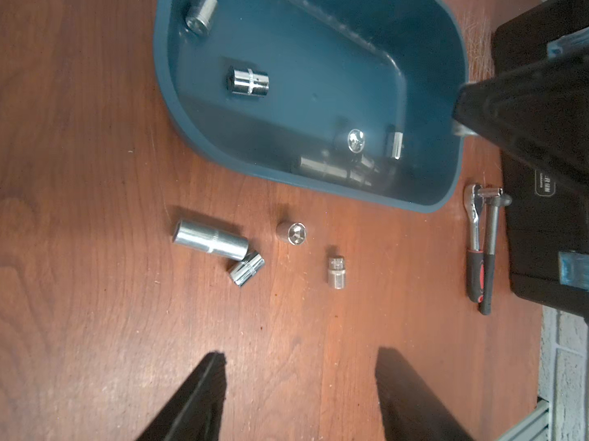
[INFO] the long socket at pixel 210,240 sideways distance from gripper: Left 2.5 inches
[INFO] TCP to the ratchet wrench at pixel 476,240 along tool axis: 9.8 inches
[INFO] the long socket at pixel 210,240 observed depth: 7.2 inches
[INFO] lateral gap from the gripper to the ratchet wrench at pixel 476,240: Right 9.2 inches
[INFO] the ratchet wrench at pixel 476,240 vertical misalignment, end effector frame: Down 5.0 inches
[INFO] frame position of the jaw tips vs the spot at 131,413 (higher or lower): Higher
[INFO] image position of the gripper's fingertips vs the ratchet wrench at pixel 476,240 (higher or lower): Lower
